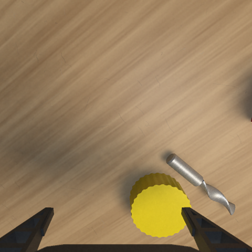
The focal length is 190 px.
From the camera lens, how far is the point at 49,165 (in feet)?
0.623

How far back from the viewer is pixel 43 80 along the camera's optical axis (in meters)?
0.172

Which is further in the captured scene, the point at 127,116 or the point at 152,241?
the point at 152,241

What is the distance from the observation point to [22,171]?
0.190m

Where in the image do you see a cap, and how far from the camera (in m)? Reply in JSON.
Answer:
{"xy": [158, 204], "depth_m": 0.177}

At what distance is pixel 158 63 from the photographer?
17.3cm

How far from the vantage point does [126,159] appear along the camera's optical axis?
0.627ft

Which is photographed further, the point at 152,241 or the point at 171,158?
the point at 152,241

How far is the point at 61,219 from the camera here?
0.204 metres

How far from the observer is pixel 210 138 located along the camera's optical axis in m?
0.189

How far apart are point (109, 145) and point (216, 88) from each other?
11.1 cm

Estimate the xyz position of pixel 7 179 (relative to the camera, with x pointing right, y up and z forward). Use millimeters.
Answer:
(-122, -55, 192)

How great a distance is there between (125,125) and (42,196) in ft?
0.380

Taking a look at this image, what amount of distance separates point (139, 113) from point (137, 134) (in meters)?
0.020

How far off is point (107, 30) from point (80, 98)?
0.063 metres

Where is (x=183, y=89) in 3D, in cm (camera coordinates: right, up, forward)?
(5.2, 3.3, 17.8)

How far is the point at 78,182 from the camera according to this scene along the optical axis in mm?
195
